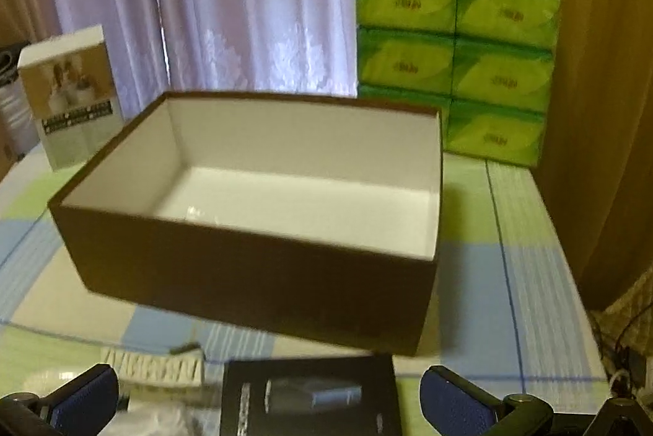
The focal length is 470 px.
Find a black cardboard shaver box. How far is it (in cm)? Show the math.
Location: (293, 415)
Edge pixels: (220, 418), (399, 411)
Apparent size = sqrt((399 - 220)^2 + (418 - 411)^2) = 179 px
Actual size: about 12.4 cm
Depth = focal length * actual size / apparent size = 470 * 12.4 / 179 = 32.6 cm
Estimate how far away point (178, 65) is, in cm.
146.7
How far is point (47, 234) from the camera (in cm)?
55.0
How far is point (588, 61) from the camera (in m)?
0.54
